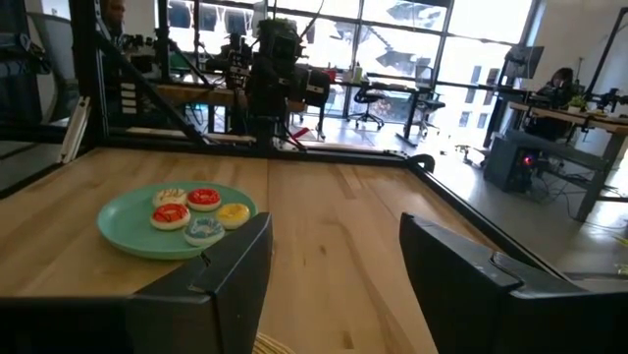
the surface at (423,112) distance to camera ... 15 feet
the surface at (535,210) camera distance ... 9 feet
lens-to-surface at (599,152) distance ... 10 feet
